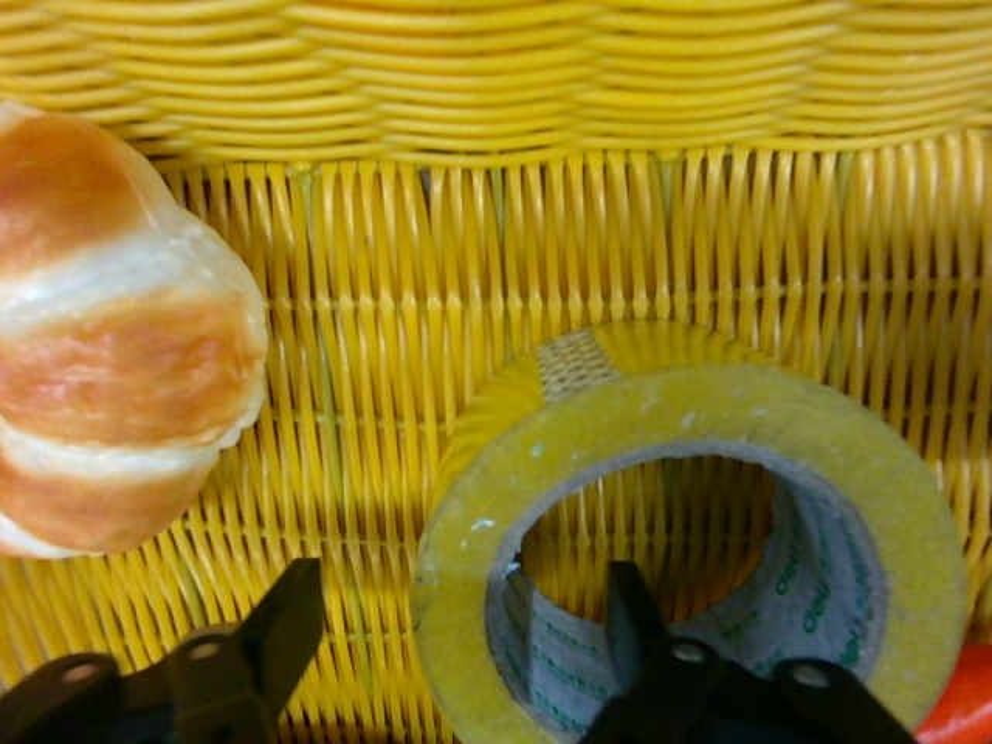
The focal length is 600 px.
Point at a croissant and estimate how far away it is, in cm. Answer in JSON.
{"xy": [115, 332], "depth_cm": 10.9}
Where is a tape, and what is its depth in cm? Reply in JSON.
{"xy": [690, 533], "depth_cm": 17.1}
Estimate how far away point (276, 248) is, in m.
0.15
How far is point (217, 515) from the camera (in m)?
0.17
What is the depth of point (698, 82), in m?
0.12
